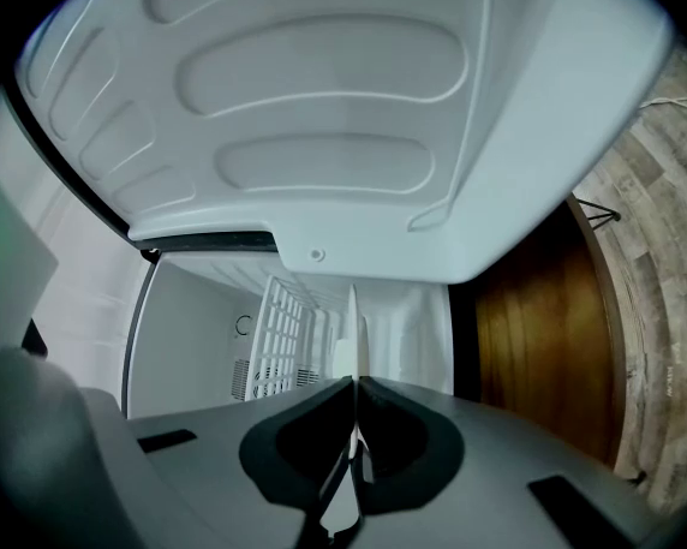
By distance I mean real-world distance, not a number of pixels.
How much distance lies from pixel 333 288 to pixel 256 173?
0.580 feet

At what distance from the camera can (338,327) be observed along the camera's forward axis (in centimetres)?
35.9

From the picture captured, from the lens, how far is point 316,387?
3.39 inches

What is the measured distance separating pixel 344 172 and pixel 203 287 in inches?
13.37

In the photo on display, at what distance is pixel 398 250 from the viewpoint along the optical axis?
0.11m

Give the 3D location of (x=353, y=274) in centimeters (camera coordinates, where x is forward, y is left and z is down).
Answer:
(11.0, -0.6, 0.0)

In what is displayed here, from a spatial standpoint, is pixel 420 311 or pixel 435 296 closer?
pixel 435 296

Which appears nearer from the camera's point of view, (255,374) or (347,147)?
(347,147)

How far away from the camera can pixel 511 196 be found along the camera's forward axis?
6.6 cm

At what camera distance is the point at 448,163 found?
9.2 centimetres

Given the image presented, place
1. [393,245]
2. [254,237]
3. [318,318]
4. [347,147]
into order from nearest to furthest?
[347,147]
[393,245]
[254,237]
[318,318]

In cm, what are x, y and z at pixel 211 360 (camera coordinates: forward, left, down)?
(31.2, 27.7, 17.6)

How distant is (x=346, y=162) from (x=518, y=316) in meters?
0.19

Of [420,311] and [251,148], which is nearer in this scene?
[251,148]

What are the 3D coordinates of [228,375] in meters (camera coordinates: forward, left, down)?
(0.332, 0.256, 0.217)

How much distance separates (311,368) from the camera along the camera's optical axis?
0.33 metres

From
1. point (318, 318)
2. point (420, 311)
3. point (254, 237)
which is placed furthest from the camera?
point (318, 318)

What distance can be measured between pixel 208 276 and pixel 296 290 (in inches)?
5.84

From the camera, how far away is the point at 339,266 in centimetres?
11.1

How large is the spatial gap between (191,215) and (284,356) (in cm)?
23.6

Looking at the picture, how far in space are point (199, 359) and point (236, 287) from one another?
0.560ft

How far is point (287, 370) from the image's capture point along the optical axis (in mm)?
283

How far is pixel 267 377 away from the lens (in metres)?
0.22
